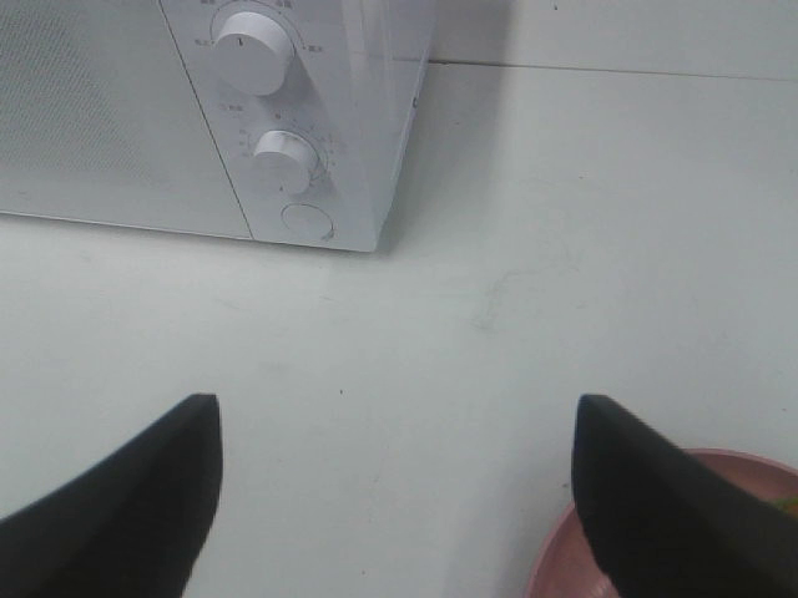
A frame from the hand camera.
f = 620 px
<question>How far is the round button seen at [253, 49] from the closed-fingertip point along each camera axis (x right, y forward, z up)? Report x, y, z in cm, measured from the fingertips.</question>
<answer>-7.0, 18.0, 14.0</answer>
